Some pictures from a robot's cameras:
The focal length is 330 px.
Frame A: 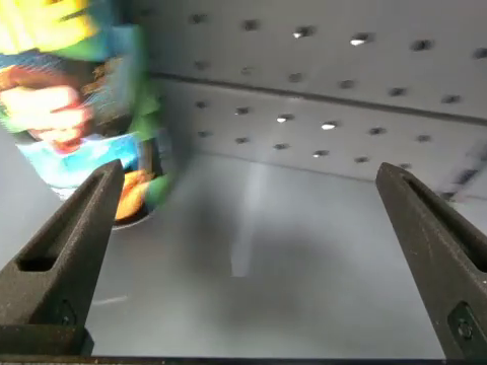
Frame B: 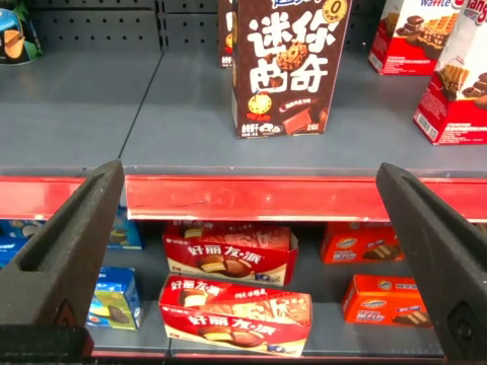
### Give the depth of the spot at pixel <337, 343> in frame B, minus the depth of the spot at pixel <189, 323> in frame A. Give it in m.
0.397

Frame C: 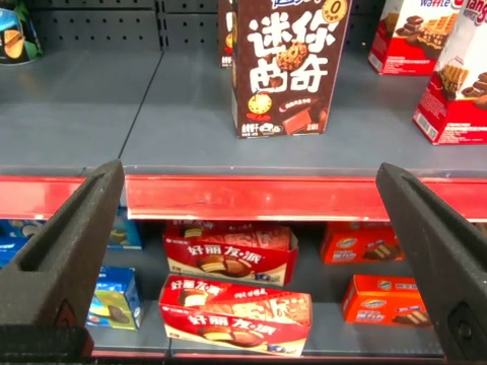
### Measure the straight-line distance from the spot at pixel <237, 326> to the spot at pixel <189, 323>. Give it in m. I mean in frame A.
0.026

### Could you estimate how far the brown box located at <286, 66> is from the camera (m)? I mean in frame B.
0.279

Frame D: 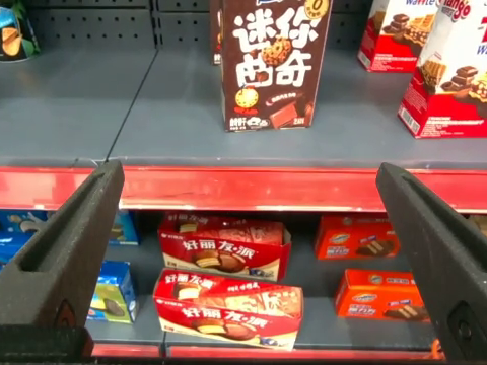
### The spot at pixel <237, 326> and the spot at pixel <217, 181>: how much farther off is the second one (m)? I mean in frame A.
0.049

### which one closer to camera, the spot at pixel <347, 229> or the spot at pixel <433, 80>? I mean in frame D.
spot at pixel <433, 80>

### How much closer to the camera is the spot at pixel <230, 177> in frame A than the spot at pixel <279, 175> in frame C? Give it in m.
0.065

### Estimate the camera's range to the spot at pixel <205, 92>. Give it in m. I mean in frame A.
0.182

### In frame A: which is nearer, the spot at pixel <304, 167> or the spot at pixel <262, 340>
spot at pixel <262, 340>

